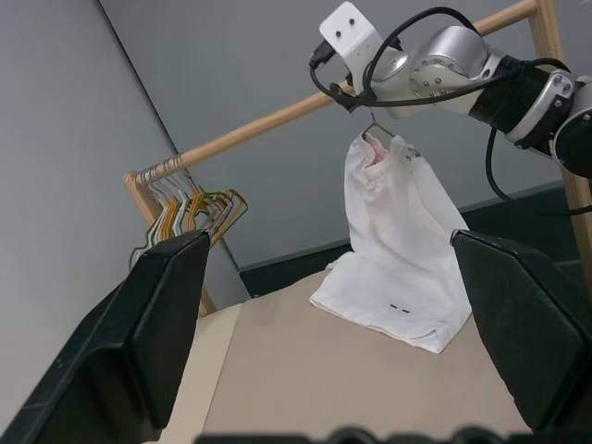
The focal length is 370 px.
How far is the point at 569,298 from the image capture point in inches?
2.55

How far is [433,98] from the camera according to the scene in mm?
325

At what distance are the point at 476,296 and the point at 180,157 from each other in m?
0.645

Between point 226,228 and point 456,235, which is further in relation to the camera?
point 226,228

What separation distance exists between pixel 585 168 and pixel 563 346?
0.987 ft

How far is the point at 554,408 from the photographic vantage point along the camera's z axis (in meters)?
0.065

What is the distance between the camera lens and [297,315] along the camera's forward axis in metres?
0.611

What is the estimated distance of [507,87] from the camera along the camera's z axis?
1.000ft

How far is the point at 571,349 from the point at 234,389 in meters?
0.508

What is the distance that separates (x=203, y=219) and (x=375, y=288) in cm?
41.5

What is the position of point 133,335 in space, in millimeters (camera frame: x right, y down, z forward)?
(-28, 19, 62)

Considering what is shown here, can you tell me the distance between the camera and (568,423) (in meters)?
0.063

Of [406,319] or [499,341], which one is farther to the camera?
[406,319]

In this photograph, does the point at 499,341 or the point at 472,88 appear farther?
the point at 472,88

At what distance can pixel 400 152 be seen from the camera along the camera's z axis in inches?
21.93

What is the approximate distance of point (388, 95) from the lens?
0.356m

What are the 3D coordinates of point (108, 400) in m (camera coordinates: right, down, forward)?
(-0.033, 0.031, 0.063)

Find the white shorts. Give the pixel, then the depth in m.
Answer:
(398, 231), 0.603 m
